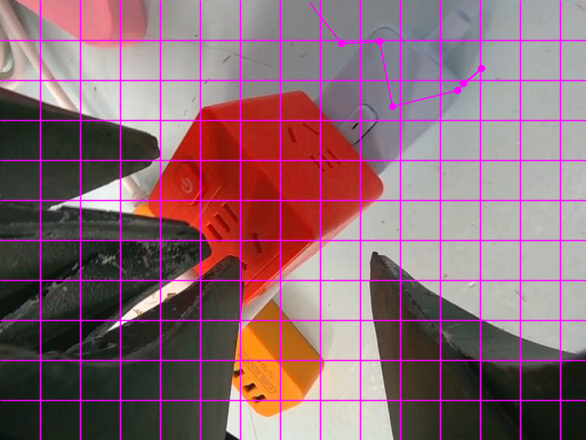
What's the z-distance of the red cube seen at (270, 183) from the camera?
About 13.9 centimeters.

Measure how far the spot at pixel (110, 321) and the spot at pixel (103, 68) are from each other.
About 20.3 centimeters.

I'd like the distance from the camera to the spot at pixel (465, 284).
About 21.8 centimeters.

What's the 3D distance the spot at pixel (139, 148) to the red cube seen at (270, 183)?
About 7.7 centimeters.

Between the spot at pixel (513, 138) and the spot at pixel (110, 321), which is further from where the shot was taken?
The spot at pixel (513, 138).

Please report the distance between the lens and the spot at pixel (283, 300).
About 28.3 centimeters.

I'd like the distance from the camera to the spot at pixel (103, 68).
About 27.7 centimeters.

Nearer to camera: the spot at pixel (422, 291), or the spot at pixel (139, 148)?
The spot at pixel (422, 291).

